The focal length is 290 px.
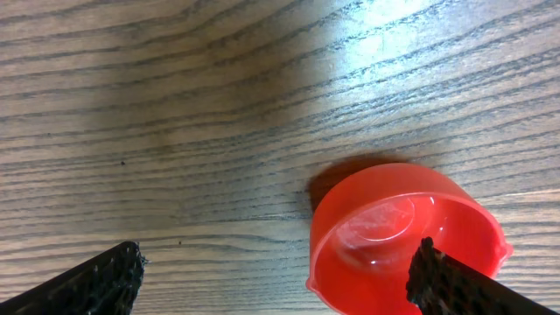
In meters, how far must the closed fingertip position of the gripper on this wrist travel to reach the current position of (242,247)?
0.045

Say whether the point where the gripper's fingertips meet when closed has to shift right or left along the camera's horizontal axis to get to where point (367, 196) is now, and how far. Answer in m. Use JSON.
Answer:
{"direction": "right", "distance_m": 0.029}

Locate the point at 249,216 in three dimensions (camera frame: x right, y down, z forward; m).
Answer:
(-0.014, 0.027, 0.130)

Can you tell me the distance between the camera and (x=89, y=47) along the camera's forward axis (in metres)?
0.107

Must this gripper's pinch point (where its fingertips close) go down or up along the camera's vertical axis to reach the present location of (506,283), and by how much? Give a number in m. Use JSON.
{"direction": "down", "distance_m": 0.026}

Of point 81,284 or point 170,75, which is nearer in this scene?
point 81,284

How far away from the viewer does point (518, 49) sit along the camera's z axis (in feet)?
0.320

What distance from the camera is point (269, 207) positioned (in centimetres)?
12.7

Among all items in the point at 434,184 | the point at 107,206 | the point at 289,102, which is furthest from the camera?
the point at 107,206

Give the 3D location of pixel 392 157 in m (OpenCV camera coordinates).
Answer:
(0.045, 0.000, 0.115)

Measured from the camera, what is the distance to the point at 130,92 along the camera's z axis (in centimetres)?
11.2

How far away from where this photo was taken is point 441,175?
10.1 centimetres

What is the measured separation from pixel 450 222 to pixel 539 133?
0.158 feet

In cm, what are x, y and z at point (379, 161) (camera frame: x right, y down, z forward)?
(4.0, 0.1, 11.6)

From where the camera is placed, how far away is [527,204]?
0.118 metres

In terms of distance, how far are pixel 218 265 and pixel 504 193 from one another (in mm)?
132

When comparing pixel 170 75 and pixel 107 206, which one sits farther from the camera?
pixel 107 206

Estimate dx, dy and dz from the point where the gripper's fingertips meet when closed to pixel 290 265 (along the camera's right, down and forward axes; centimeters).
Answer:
(0.6, 1.9, 4.3)

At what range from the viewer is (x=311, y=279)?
0.100 m

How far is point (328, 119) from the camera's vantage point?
111 mm

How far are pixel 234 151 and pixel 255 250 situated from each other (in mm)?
51

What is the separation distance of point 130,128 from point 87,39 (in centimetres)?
3.6

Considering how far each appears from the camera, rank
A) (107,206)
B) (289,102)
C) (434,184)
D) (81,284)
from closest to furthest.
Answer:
1. (81,284)
2. (434,184)
3. (289,102)
4. (107,206)

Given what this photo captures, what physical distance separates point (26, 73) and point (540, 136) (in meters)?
0.203

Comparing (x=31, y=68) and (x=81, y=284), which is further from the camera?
(x=31, y=68)

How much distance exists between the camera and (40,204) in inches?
5.32
